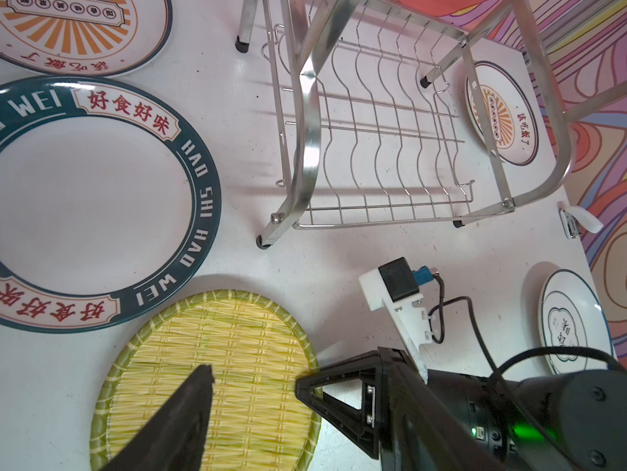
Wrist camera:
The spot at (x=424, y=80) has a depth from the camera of 45 centimeters.
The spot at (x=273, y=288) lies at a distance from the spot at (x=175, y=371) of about 11 centimeters.
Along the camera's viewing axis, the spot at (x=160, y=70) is 27 centimeters out.
